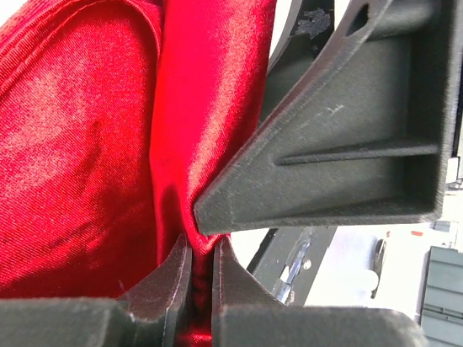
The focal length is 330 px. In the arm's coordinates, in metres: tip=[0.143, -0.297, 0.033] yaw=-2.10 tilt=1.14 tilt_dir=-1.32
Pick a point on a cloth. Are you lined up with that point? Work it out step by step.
Cloth: at (99, 112)
Going straight down, the gripper lands at: (171, 235)
Offset right in the image: about -0.038 m
Offset up in the image: about 0.055 m
Image right, in the arm's axes = (cos(yaw), sin(yaw)) = (cos(-2.10), sin(-2.10)) = (-0.505, -0.863)
Image up, in the arm's axes = (-sin(yaw), cos(yaw)) = (0.863, -0.505)
Move = offset right * image right + offset up * image up = -0.038 * (-0.505, -0.863) + 0.055 * (0.863, -0.505) = (0.067, 0.005) m
Target = tip + move = (0.143, -0.297) + (0.067, 0.005) = (0.210, -0.292) m
Length of the move = sqrt(0.067^2 + 0.005^2) = 0.067 m
Lined up (within 0.02 m)? 0.067 >= 0.02, so no
